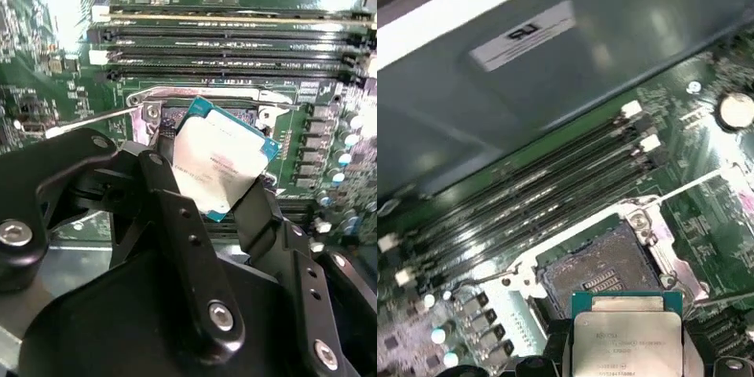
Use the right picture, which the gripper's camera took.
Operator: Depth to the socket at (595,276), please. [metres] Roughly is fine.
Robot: about 0.21 m
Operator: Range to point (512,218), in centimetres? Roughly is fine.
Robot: about 22 cm
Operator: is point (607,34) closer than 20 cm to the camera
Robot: yes
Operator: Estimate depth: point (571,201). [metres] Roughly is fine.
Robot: about 0.21 m
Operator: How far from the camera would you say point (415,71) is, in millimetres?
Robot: about 100 mm
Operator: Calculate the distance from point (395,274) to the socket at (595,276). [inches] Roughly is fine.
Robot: about 5 in
